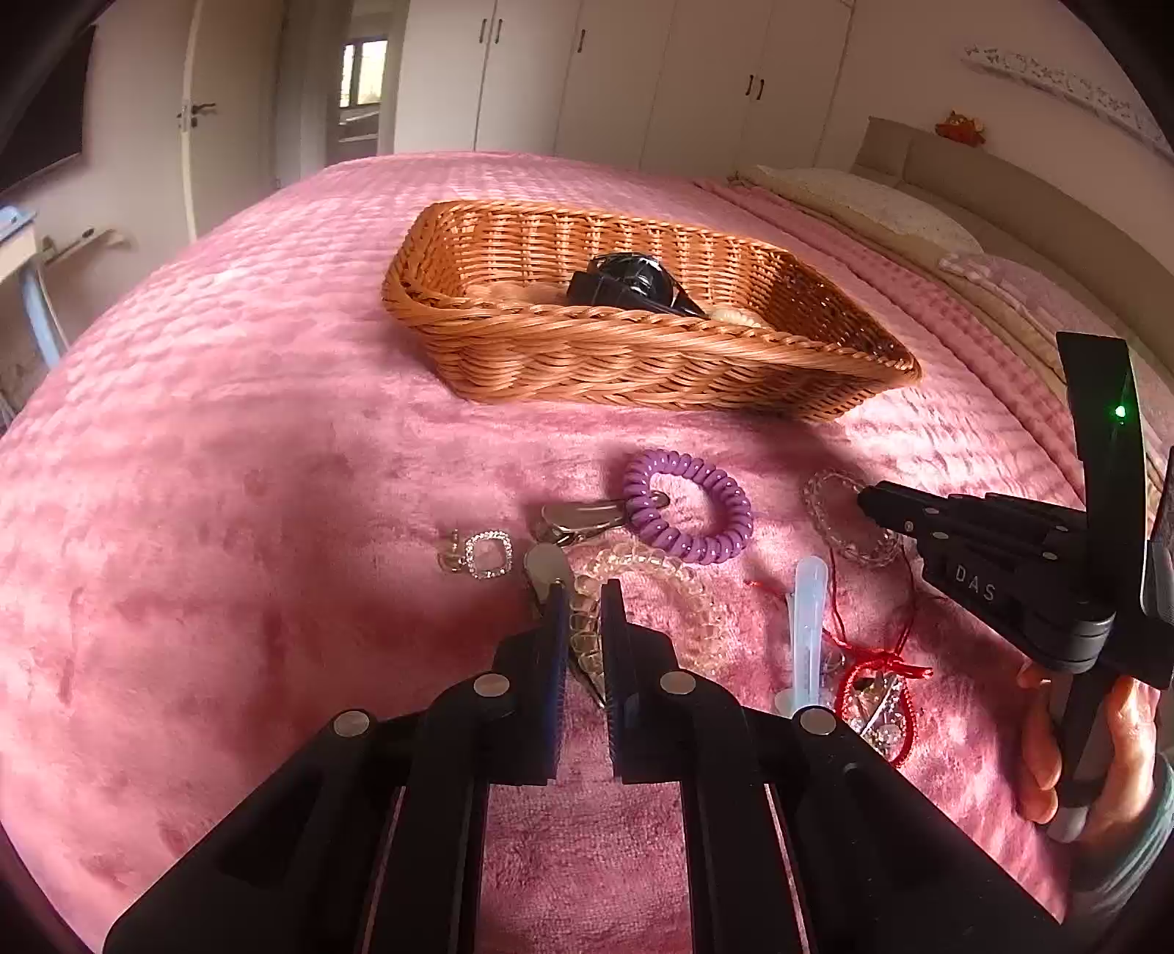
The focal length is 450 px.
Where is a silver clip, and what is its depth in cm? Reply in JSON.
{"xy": [564, 525], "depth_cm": 15.4}
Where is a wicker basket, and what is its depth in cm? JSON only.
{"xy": [825, 356], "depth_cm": 18.2}
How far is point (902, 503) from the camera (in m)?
0.175
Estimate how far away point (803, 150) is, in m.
1.696
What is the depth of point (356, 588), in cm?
12.6
